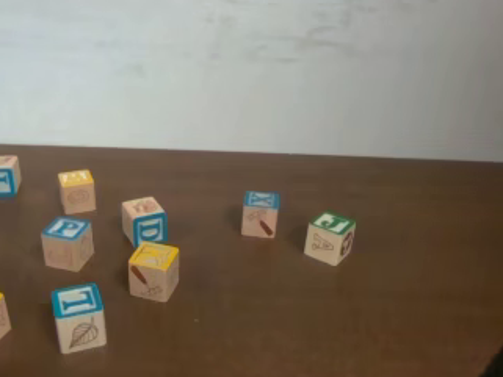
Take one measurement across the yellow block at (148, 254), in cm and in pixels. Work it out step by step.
Actual span: about 2.9 cm
Edge pixels: (136, 252), (172, 259)
Span in the image = sqrt((172 - 136)^2 + (259 - 252)^2) = 37 px
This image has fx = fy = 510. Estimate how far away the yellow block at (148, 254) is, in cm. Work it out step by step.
Distance from the camera = focal length * actual span / span in the image = 510 * 2.9 / 37 = 40.0 cm
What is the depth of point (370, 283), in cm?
40.6
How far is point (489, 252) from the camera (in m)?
0.449
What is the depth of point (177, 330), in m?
0.353
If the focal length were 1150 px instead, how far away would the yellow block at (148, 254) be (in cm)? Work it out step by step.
Distance from the camera = focal length * actual span / span in the image = 1150 * 2.9 / 37 = 90.1 cm
